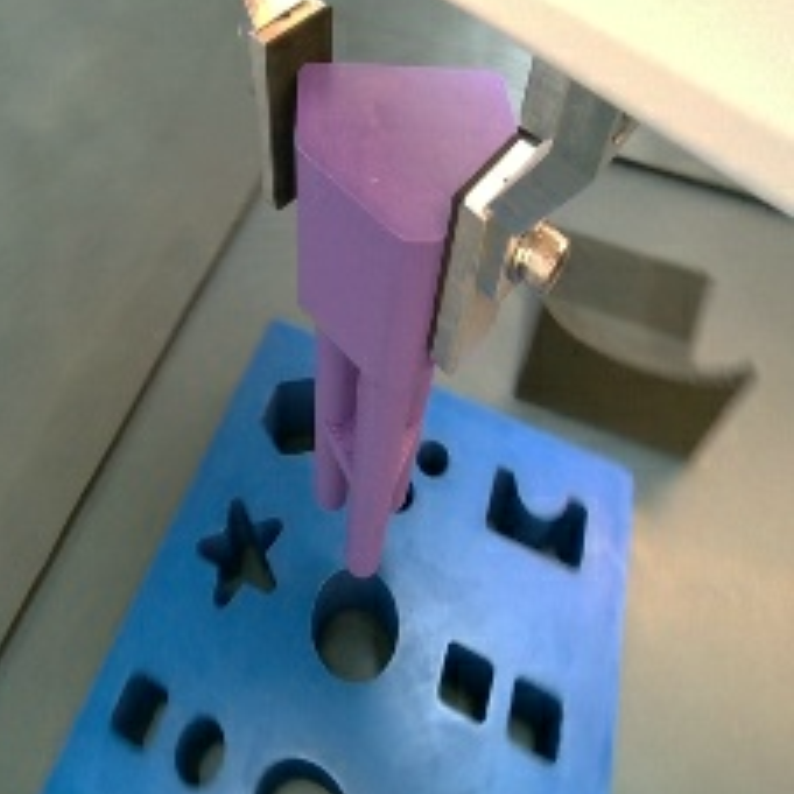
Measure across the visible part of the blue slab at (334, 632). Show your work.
Physical size ≈ 22.5 cm
Opposite edges: (155, 559), (611, 747)
Size in pixels = √((611 - 155)² + (747 - 559)²) = 493 px
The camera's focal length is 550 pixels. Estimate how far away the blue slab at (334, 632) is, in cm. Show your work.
Depth = focal length · physical size / size in pixels = 550 · 22.5 / 493 = 25.1 cm
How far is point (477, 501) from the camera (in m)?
0.293
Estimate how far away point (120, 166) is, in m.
0.355
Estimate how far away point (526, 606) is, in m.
0.267
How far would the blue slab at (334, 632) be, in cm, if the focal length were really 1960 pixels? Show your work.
Depth = focal length · physical size / size in pixels = 1960 · 22.5 / 493 = 89.5 cm
